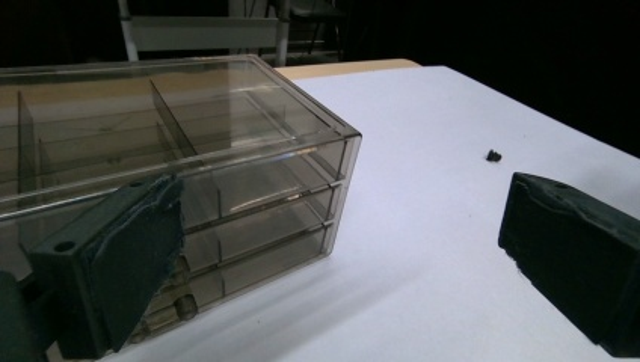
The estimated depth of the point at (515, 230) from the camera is 9 centimetres.
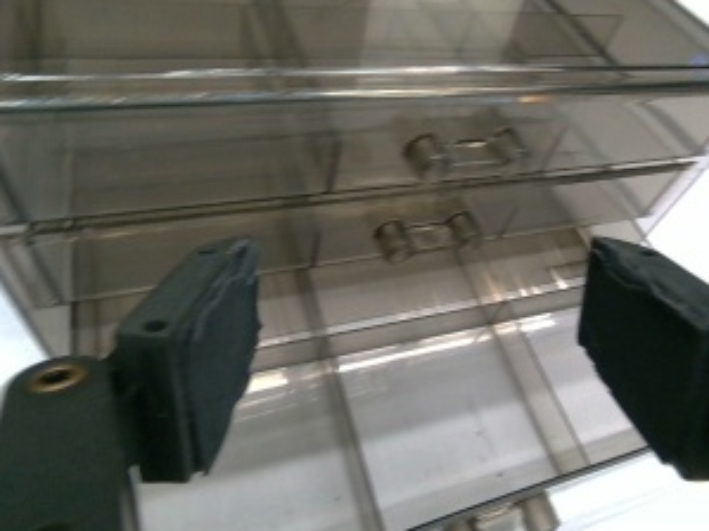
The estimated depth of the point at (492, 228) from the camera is 18 centimetres.
